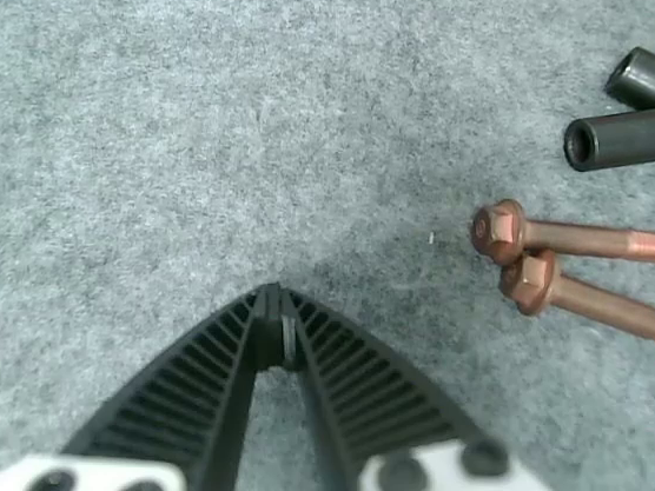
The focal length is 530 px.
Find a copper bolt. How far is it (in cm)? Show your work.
Position in the image: (504, 232)
Opposite edges: (471, 232), (649, 232)
Apparent size = 649 - 471 = 178 px
Physical size: about 5.5 cm
Distance from the camera = focal length * physical size / apparent size = 530 * 5.5 / 178 = 16.4 cm
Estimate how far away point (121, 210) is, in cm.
17.0
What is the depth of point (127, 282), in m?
0.16
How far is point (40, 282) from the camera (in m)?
0.16
